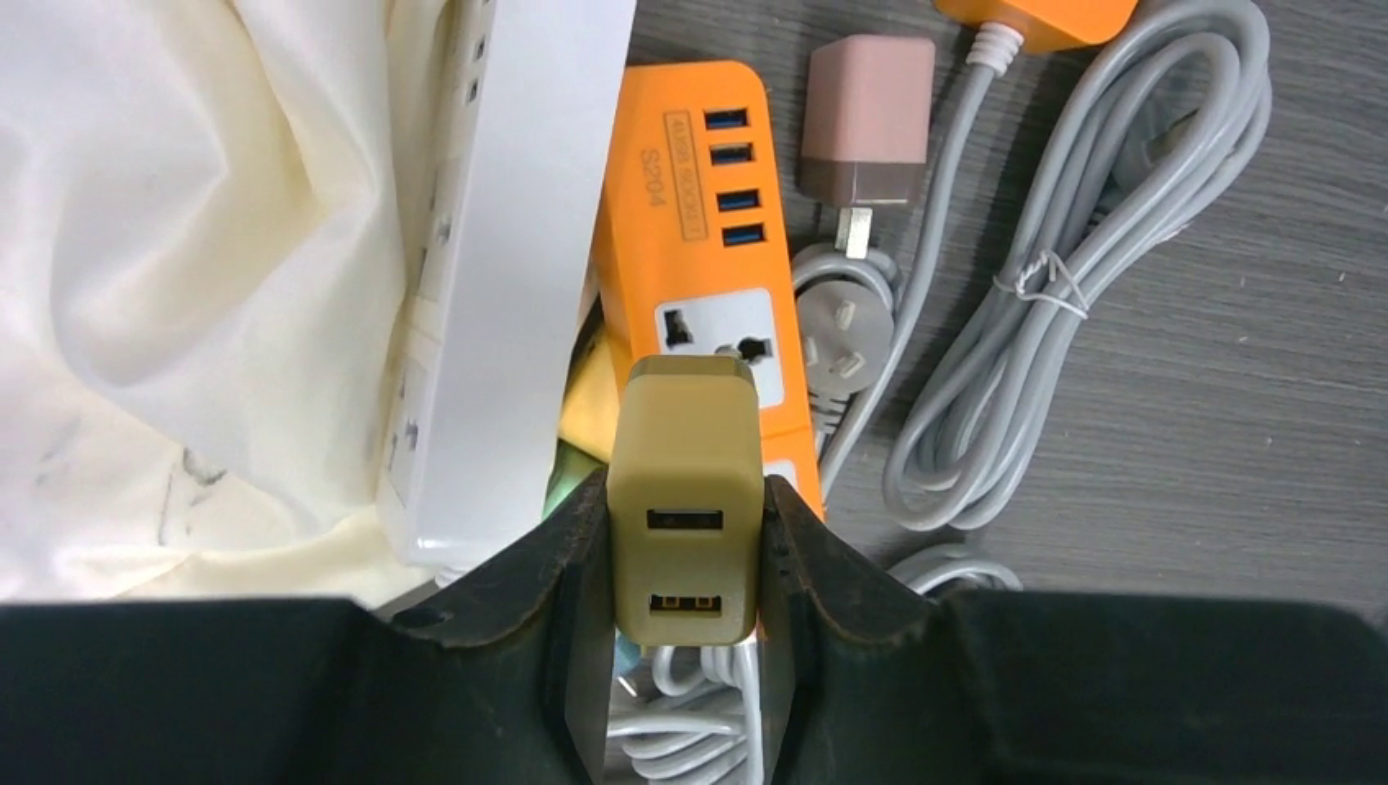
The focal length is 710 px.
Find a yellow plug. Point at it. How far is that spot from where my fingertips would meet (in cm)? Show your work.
Where the fingertips would meet: at (681, 482), depth ~ 14.9 cm
Yellow plug: at (686, 491), depth ~ 11.3 cm
Ahead = object depth - fingertip depth = 11.3 - 14.9 = -3.6 cm
Right of the fingertips ~ 0.1 cm
Down from the fingertips ~ -0.3 cm
Total distance = sqrt(ahead**2 + right**2 + down**2) = sqrt((-3.6)**2 + 0.1**2 + (-0.3)**2) = 3.6 cm
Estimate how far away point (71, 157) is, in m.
0.16
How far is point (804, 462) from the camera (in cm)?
20.6
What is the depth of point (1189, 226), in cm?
25.7
